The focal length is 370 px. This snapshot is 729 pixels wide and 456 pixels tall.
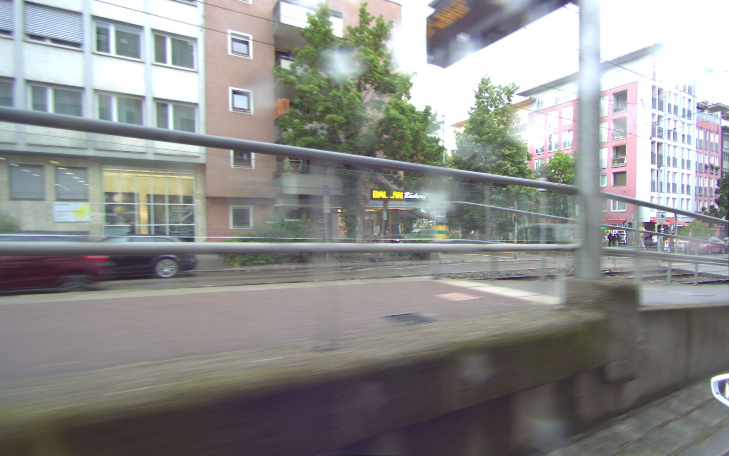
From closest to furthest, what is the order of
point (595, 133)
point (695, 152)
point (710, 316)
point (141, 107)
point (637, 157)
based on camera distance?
point (141, 107) < point (595, 133) < point (710, 316) < point (637, 157) < point (695, 152)

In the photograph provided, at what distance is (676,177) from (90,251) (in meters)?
56.9

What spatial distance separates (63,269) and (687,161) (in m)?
61.2

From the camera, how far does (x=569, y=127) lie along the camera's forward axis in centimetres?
288

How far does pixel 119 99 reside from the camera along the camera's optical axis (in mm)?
1349

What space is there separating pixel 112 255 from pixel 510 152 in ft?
93.5

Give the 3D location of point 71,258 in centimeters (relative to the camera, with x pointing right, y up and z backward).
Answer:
(-682, -62, -863)

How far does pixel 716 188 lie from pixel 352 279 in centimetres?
5886

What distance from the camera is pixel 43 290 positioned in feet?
29.2

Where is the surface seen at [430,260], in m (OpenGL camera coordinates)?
(0.74, -0.34, -4.41)

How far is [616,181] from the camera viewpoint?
43293mm

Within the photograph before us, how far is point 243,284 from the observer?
956 centimetres

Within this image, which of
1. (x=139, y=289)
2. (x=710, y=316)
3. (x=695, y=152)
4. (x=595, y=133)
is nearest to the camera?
(x=595, y=133)

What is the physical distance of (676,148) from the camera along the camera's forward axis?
44.8 metres

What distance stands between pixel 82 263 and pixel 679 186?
58.7 m

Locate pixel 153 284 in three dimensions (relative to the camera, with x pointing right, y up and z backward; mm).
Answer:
(-4941, -1195, -8623)

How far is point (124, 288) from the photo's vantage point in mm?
8370

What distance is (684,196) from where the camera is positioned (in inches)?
1849

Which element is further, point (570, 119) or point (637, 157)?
point (637, 157)

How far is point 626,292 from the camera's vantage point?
2.71 meters

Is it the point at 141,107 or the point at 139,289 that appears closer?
the point at 141,107

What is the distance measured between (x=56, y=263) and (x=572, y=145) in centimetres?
1034

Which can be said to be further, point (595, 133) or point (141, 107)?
point (595, 133)
